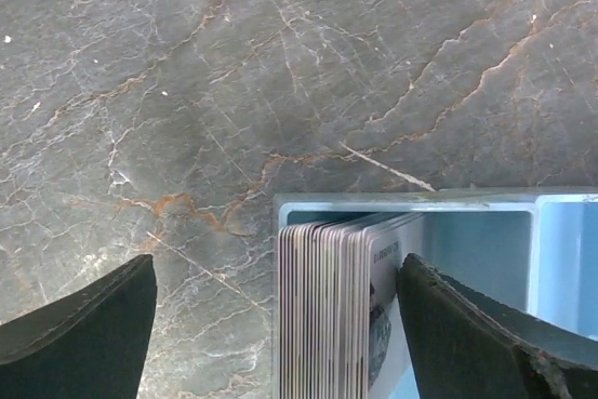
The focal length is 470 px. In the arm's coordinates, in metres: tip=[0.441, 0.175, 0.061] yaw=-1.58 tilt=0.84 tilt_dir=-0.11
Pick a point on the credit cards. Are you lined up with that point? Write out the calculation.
Credit cards: pixel (333, 318)
Spot straight below the gripper: (275, 263)
Gap right in the image ~ 0.013 m
Gap up in the image ~ -0.012 m
Image right, in the arm's axes = (cos(yaw), sin(yaw)) = (cos(-1.58), sin(-1.58)) = (-0.009, -1.000)
Image up, in the arm's axes = (-sin(yaw), cos(yaw)) = (1.000, -0.009)
Move = gap right * image right + gap up * image up = 0.013 * (-0.009, -1.000) + (-0.012) * (1.000, -0.009) = (-0.012, -0.013) m
New position = tip + move = (0.441, 0.175) + (-0.012, -0.013) = (0.429, 0.162) m
Distance to move = sqrt((-0.012)**2 + (-0.013)**2) = 0.018 m
Lined up (within 0.02 m)? 0.018 < 0.02, so yes
